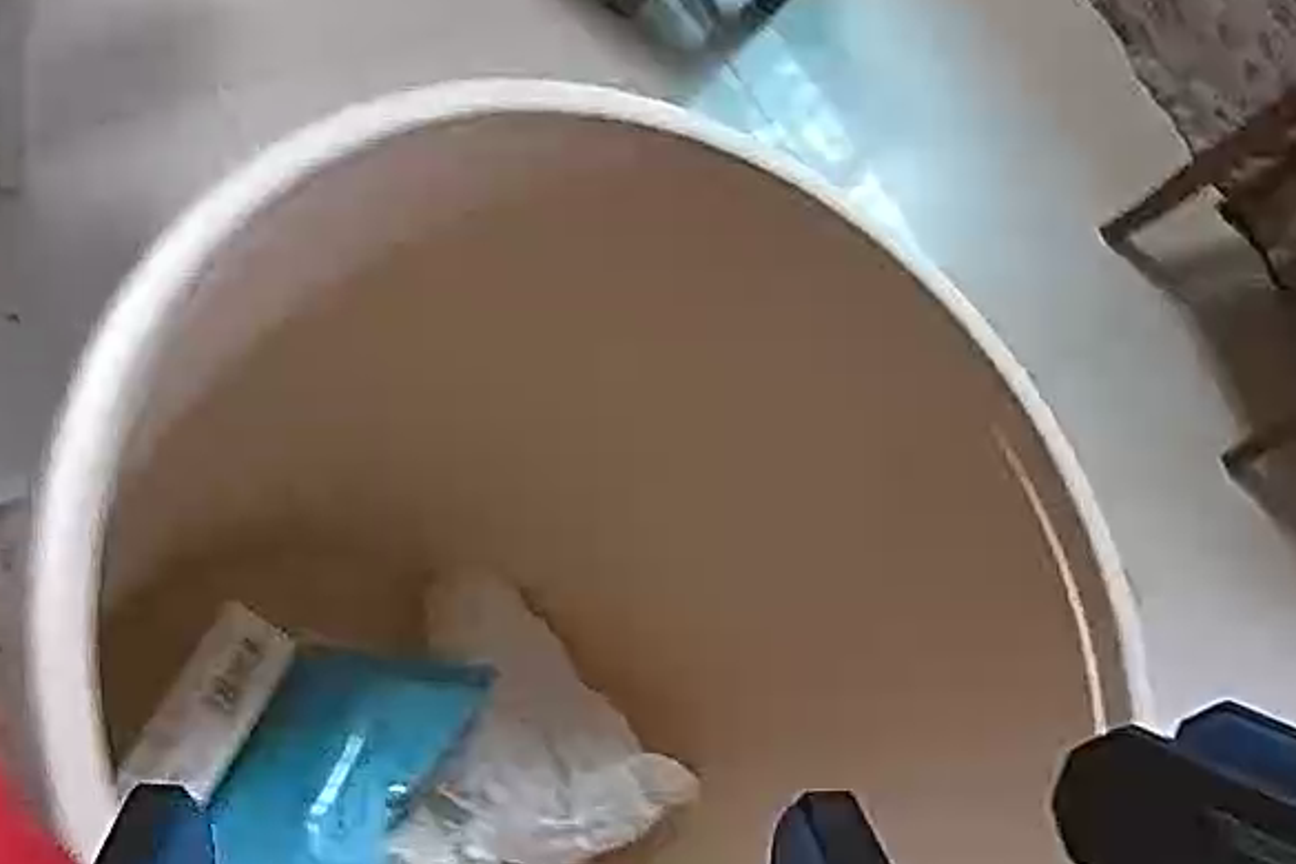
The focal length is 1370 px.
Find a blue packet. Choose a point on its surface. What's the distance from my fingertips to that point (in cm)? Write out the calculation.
Where the fingertips would meet: at (485, 857), depth ~ 13.1 cm
Blue packet: at (344, 794), depth ~ 43.0 cm
Ahead = object depth - fingertip depth = 43.0 - 13.1 = 29.9 cm
Right of the fingertips ~ -4.6 cm
Down from the fingertips ~ 5.9 cm
Total distance = sqrt(ahead**2 + right**2 + down**2) = sqrt(29.9**2 + (-4.6)**2 + 5.9**2) = 30.8 cm
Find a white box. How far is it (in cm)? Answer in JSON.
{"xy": [213, 696], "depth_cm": 42.8}
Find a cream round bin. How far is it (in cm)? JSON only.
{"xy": [65, 468], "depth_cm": 22.0}
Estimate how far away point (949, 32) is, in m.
1.718
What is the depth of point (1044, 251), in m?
1.611
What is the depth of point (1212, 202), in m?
1.892
